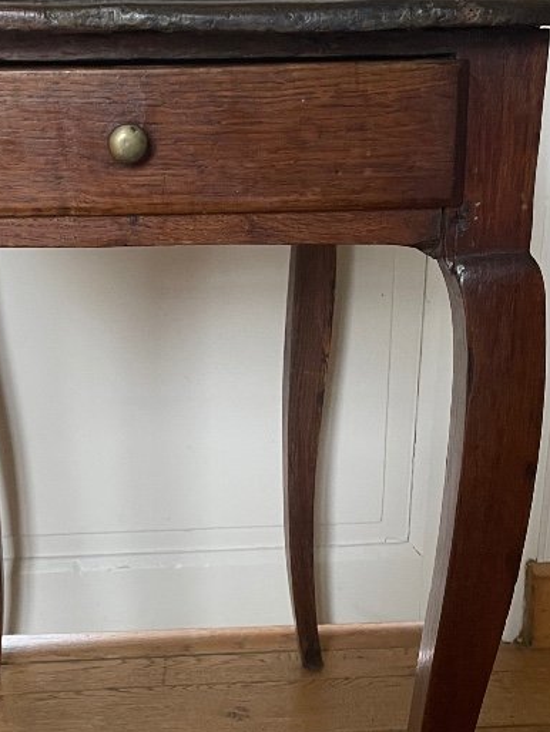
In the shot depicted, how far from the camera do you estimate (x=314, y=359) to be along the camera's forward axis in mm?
1419

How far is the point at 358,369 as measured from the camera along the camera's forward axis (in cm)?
157

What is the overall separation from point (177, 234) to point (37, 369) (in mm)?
800

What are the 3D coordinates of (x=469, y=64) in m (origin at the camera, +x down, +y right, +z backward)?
(-0.18, 0.12, -0.74)

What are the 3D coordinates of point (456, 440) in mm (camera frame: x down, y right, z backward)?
(50, 118, -783)

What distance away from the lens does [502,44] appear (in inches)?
29.3

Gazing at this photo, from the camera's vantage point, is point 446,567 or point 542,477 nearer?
point 446,567

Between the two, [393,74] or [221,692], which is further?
[221,692]

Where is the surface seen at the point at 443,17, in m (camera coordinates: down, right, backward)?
(-0.20, 0.10, -0.72)

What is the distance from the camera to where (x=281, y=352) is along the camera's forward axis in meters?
1.55

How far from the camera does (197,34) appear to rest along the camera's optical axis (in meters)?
0.72

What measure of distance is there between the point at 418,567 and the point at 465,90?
1015 millimetres

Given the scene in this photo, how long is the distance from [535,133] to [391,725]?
35.0 inches

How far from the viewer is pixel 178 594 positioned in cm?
161

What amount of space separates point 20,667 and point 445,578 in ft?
3.03

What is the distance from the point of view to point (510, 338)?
0.76 meters

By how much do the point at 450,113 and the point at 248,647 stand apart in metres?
1.03

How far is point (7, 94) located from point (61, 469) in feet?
2.95

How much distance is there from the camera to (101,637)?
1.61 metres

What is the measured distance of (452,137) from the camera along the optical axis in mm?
748
